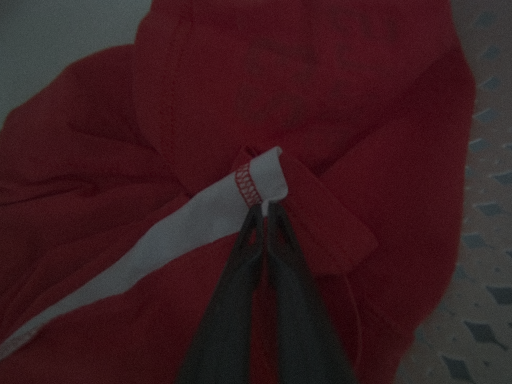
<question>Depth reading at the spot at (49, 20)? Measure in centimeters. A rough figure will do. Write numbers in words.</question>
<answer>Thirteen centimetres.</answer>
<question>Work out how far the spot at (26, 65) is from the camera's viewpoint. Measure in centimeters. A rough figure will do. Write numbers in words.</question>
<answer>Thirteen centimetres.</answer>
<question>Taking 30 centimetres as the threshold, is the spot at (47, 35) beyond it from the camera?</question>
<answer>No.</answer>
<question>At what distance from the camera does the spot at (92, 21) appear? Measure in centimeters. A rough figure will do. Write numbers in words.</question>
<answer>Fourteen centimetres.</answer>
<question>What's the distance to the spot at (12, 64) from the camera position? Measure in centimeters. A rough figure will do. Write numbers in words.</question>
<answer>Thirteen centimetres.</answer>
